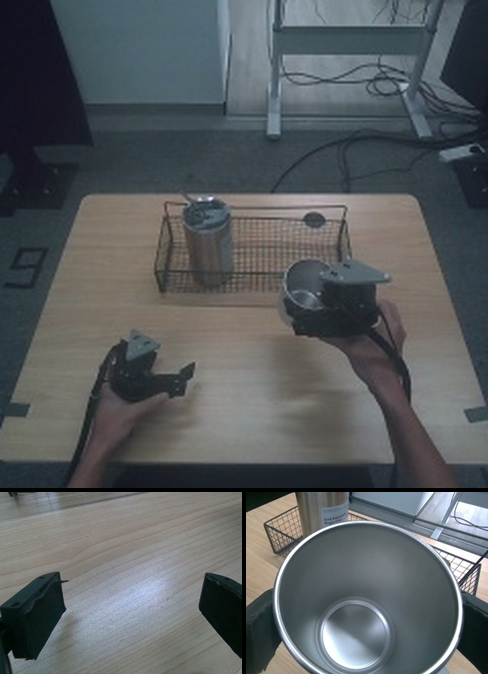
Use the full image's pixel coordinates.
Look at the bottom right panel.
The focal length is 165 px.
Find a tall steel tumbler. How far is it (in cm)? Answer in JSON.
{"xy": [321, 509], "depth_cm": 25.0}
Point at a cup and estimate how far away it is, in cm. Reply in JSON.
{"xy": [358, 606], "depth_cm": 12.5}
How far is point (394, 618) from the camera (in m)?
0.11
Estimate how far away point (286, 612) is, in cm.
7.4
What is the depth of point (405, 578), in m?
0.10
